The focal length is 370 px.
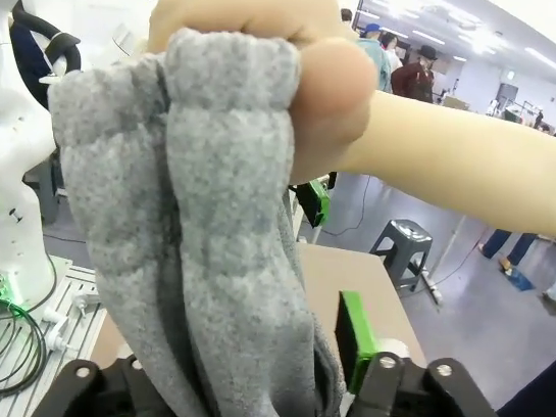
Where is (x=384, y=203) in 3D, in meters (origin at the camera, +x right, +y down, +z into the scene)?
(1.050, -0.044, 3.556)

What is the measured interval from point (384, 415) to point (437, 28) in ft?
22.317

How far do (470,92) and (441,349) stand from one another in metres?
5.391

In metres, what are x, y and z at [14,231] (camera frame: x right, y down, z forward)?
(-0.496, 0.045, 0.573)

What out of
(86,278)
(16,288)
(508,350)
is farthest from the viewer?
(508,350)

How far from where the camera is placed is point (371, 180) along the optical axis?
13.294ft

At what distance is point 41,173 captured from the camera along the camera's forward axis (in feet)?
6.633

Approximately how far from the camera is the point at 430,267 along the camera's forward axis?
8.750 ft

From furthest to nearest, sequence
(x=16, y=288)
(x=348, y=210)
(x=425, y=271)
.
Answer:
1. (x=348, y=210)
2. (x=425, y=271)
3. (x=16, y=288)

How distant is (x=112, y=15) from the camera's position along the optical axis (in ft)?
6.616

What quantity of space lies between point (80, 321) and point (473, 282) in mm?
2789

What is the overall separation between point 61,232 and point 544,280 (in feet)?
13.495

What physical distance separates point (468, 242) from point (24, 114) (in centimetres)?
355.9

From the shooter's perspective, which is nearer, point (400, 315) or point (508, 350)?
point (400, 315)

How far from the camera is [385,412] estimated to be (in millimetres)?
85

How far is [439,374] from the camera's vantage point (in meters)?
0.090

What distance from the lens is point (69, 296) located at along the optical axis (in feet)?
2.332

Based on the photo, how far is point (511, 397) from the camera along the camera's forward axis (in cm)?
162.0

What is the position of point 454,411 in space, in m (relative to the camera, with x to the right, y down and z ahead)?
(0.047, 0.053, 0.079)

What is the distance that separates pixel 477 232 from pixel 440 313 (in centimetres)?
172.5

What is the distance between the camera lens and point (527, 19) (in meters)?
3.544

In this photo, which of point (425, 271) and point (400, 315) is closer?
point (400, 315)

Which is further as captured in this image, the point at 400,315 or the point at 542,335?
the point at 542,335
